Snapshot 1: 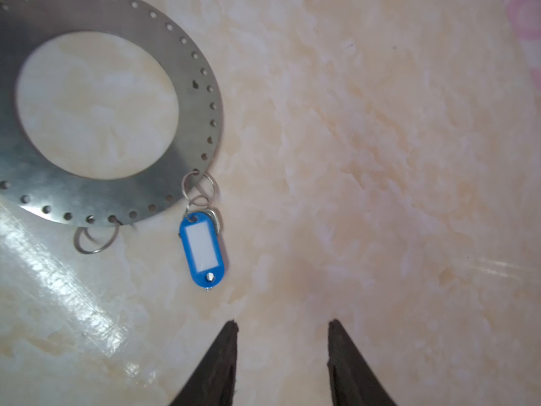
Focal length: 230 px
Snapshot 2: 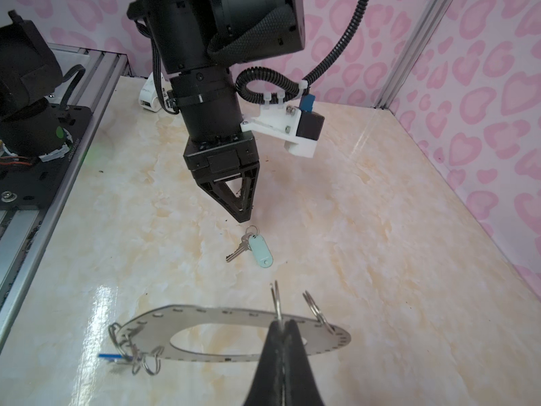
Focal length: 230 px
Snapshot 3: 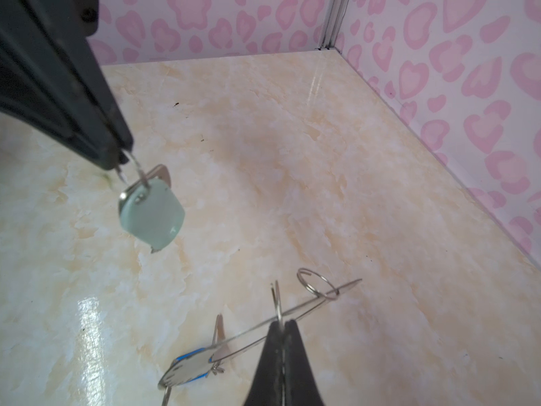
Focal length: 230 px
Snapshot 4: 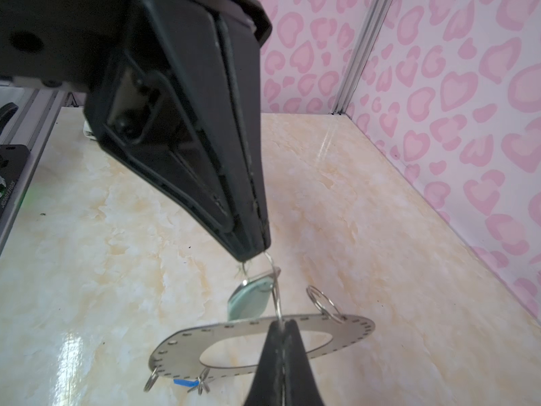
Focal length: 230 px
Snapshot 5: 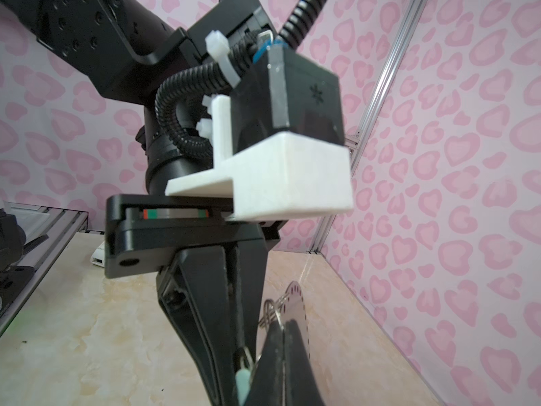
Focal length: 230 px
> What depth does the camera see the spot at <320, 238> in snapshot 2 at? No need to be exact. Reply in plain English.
The camera is 350 millimetres from the spot at <320, 238> in snapshot 2.
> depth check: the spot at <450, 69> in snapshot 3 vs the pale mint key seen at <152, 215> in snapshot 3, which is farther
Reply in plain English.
The spot at <450, 69> in snapshot 3 is further.
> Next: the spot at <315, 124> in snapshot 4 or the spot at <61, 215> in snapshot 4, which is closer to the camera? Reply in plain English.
The spot at <61, 215> in snapshot 4, by the look of it.
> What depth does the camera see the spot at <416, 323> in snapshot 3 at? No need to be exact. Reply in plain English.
Approximately 276 millimetres.
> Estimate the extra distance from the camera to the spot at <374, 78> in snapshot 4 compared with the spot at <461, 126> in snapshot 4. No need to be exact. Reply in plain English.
189 millimetres.
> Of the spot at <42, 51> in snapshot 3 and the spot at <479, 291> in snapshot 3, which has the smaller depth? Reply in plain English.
The spot at <42, 51> in snapshot 3 sits closer.
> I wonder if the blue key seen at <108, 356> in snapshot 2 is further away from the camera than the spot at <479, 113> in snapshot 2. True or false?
false
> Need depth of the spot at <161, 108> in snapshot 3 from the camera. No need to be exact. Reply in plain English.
Estimated at 413 millimetres.
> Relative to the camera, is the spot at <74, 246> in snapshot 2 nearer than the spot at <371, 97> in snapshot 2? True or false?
true
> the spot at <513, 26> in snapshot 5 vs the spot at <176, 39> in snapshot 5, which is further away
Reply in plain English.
The spot at <513, 26> in snapshot 5 is the farther one.
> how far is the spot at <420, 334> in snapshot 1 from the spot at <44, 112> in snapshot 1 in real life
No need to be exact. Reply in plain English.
My estimate is 329 millimetres.
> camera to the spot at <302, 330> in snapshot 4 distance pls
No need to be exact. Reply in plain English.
Its depth is about 114 millimetres.
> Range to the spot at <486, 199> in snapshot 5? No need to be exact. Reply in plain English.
About 451 millimetres from the camera.
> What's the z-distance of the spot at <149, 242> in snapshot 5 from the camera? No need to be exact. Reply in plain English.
Close to 101 millimetres.
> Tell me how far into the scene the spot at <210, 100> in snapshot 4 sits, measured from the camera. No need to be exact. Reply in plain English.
Looks like 70 millimetres.
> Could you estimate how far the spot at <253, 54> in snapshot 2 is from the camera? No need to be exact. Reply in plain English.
Around 181 millimetres.
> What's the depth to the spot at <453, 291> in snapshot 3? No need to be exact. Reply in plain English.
It's roughly 304 millimetres from the lens.
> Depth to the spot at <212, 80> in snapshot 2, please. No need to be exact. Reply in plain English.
That's 199 millimetres.
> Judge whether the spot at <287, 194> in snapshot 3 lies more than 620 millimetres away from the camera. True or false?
false
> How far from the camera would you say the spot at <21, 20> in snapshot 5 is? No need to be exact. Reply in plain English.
Its depth is about 159 millimetres.
